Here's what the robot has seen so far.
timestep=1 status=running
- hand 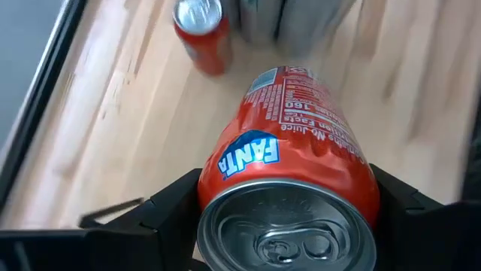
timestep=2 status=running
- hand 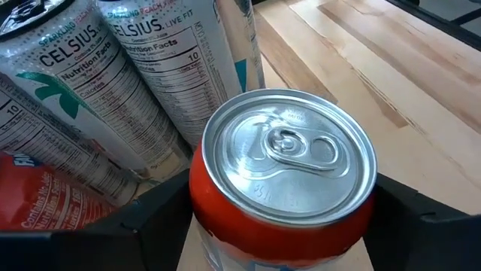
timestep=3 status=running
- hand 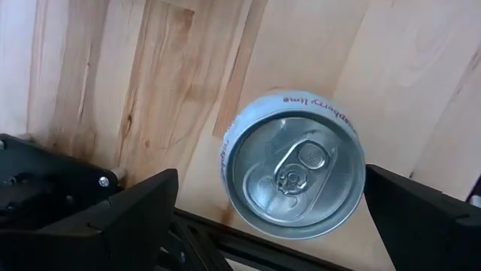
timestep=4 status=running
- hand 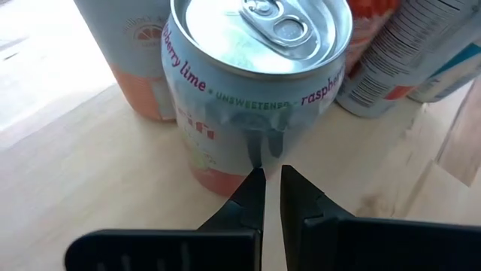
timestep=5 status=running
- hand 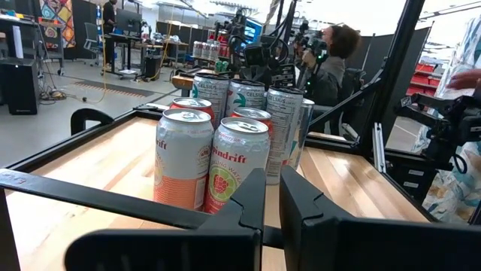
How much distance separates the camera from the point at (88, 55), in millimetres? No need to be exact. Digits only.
5596
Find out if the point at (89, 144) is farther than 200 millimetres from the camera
Yes.
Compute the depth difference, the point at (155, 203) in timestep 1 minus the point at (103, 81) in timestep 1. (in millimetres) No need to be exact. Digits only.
-368
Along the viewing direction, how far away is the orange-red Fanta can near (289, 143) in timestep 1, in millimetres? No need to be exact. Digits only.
69
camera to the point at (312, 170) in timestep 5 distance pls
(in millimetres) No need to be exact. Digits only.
594
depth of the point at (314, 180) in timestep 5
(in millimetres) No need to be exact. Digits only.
544
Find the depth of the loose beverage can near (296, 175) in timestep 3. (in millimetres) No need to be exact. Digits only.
96
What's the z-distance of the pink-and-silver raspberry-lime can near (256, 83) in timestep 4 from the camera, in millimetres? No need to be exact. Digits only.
72
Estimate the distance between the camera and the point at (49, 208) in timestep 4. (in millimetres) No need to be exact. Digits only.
152
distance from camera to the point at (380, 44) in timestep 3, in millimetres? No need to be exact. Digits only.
194
